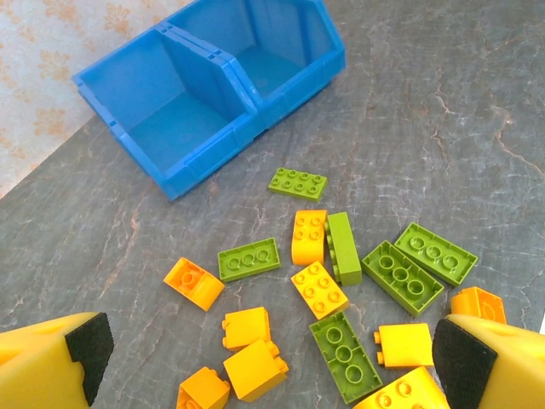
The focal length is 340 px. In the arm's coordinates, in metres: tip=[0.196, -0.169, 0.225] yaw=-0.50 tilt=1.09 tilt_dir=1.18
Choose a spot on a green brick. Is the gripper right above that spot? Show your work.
Green brick: at (356, 378)
Where the gripper would land: (335, 405)
Error right in the picture ≈ 0.020 m
Error up in the picture ≈ 0.016 m
Picture right, in the arm's axes = (cos(yaw), sin(yaw)) = (cos(-0.50), sin(-0.50)) = (0.878, -0.479)
Picture up, in the arm's axes = (-sin(yaw), cos(yaw)) = (0.479, 0.878)
Move = error right × picture right + error up × picture up = 0.020 × (0.878, -0.479) + 0.016 × (0.479, 0.878) = (0.025, 0.004) m
Target = tip + move = (0.196, -0.169) + (0.025, 0.004) = (0.221, -0.165) m
Length of the move = √(0.025² + 0.004²) = 0.025 m
Lined up (within 0.02 m)? 0.025 ≥ 0.02, so no
